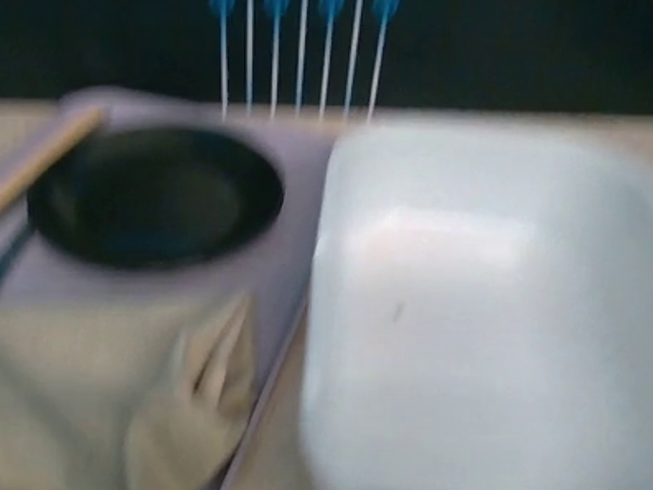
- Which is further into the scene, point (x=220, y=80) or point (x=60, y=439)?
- Point (x=220, y=80).
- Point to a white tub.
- (x=523, y=340)
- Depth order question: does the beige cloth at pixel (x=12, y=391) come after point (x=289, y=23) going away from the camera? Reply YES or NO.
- NO.
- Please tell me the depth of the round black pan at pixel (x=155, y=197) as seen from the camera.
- Approximately 38.1 cm.
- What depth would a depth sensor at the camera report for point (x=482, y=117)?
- Approximately 50.7 cm.
